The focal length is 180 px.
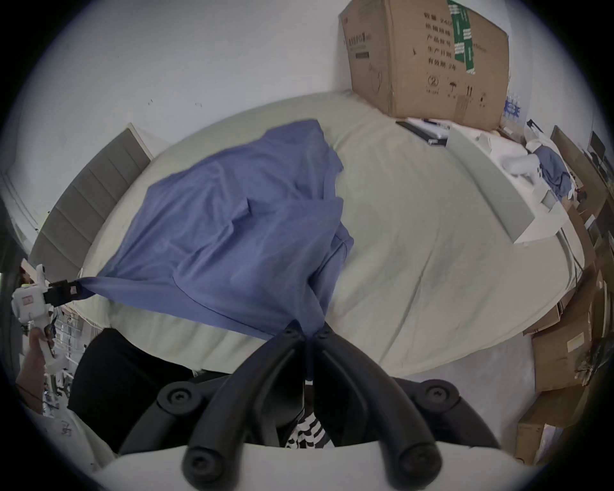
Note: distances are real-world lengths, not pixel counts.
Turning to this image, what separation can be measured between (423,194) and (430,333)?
8.01 inches

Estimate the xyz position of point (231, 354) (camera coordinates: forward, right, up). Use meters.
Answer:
(0.176, -0.087, -0.126)

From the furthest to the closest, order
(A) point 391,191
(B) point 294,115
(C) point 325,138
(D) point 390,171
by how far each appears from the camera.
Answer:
1. (B) point 294,115
2. (C) point 325,138
3. (D) point 390,171
4. (A) point 391,191

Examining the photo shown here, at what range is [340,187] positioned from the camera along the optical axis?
278 mm

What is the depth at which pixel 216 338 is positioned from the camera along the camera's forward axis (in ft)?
0.61

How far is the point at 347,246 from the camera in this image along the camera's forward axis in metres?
0.21

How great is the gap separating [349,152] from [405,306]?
0.30 metres

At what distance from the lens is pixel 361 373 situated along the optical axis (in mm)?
56

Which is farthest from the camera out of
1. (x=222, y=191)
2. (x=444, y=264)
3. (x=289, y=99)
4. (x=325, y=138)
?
(x=289, y=99)

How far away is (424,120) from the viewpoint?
1.247 ft

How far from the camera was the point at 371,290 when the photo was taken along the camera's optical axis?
18.2cm

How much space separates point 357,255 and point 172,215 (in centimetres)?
37.5

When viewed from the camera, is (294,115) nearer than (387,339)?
No

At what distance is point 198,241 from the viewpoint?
26.0cm

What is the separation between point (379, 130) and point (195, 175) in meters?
0.49

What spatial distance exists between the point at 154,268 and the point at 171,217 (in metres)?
0.13

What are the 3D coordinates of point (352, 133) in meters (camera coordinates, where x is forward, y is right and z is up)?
(0.382, 0.112, 0.275)

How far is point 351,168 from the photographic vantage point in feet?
0.99

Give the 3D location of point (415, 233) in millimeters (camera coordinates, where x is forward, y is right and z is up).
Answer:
(208, 140, 16)

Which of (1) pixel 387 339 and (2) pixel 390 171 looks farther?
(2) pixel 390 171

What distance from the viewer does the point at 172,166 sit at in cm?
57.0

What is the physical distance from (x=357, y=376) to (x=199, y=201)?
375mm

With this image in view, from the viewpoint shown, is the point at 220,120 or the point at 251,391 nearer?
the point at 251,391
